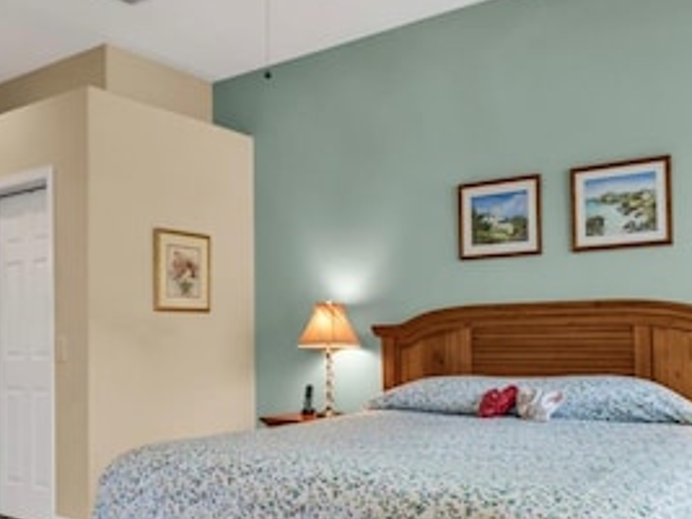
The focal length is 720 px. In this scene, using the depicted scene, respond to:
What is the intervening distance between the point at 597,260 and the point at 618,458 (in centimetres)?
177

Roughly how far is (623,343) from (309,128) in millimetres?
2516

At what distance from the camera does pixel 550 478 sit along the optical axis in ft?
5.77

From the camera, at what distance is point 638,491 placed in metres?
1.67

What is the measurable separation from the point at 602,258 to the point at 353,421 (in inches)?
61.0

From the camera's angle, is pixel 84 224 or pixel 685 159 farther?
pixel 84 224

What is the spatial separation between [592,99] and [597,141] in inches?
8.7

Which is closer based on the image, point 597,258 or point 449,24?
point 597,258

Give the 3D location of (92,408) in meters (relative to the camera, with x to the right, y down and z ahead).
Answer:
(-1.42, 0.86, 4.07)

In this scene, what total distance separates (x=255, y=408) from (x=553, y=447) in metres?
3.12

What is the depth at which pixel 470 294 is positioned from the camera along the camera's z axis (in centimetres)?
408

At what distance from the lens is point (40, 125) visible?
452 cm

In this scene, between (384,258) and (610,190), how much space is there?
1.42m

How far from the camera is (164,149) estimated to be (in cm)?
465

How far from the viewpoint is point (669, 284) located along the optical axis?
3.43 m

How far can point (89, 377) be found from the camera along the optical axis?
409cm

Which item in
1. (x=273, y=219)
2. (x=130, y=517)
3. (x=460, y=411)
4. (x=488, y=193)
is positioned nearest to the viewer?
(x=130, y=517)

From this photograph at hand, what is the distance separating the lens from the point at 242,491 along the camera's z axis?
2.04m

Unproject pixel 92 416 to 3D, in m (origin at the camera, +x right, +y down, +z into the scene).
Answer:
(-1.42, 0.90, 4.06)

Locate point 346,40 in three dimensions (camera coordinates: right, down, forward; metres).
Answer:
(0.02, -1.37, 4.75)

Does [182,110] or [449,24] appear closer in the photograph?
[449,24]

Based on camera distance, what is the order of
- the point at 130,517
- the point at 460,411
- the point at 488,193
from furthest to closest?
the point at 488,193 > the point at 460,411 > the point at 130,517

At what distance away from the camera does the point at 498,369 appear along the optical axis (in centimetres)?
382
